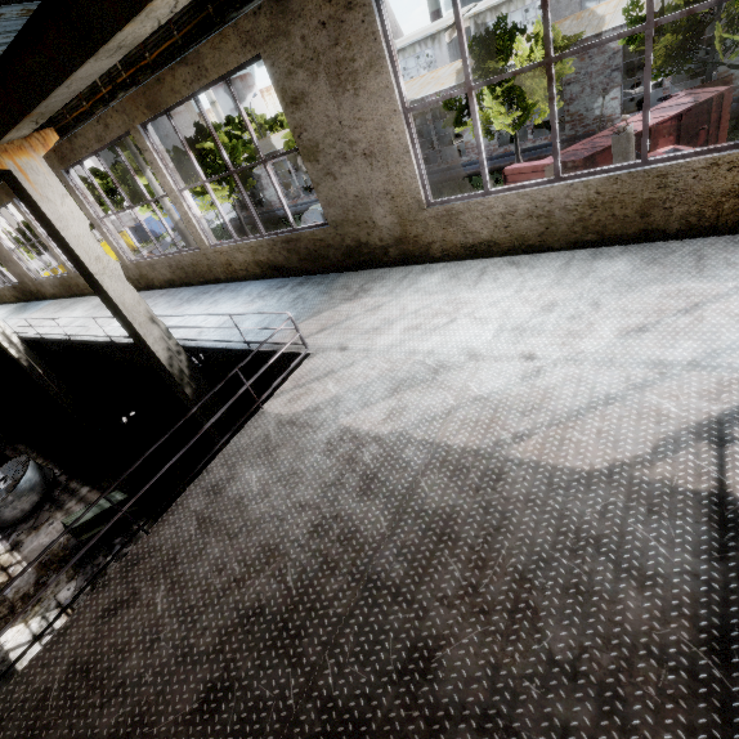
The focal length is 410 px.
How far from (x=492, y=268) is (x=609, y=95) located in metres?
22.0

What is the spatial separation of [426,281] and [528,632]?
16.7ft

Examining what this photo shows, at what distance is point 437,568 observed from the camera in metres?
2.89

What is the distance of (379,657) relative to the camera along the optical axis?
101 inches

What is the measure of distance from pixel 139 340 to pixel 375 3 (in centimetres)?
619

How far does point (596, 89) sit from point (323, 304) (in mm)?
22782

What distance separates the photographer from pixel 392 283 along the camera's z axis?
6925mm

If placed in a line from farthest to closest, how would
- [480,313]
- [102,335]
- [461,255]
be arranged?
1. [102,335]
2. [461,255]
3. [480,313]

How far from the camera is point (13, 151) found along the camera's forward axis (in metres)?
5.70

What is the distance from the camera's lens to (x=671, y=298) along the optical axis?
4302 mm

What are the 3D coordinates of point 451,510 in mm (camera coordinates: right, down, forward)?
(641, 1109, 3212)

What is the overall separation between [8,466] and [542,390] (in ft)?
54.0

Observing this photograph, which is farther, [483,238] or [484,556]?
[483,238]

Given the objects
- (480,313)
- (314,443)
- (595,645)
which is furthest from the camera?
(480,313)

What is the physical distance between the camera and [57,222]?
6.14 metres

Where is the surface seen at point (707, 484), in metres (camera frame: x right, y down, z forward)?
(2.23, 0.77, 2.73)

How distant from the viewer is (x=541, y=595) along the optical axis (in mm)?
2537

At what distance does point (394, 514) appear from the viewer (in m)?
3.36

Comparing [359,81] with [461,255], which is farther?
[461,255]

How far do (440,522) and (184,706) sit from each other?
2.15 m

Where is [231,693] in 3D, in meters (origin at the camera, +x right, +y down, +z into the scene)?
(-0.92, 2.16, 2.68)

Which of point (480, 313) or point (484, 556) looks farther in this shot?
point (480, 313)

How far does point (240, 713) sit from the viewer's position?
2.57 metres
